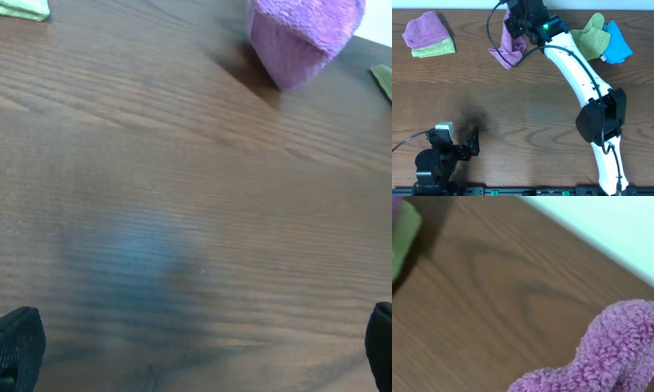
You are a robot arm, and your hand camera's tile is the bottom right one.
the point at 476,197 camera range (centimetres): 43.0
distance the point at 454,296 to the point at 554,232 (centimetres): 14.4
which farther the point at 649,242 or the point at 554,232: point at 554,232
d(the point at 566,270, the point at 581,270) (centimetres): 1.9
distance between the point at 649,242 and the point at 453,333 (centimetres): 23.6
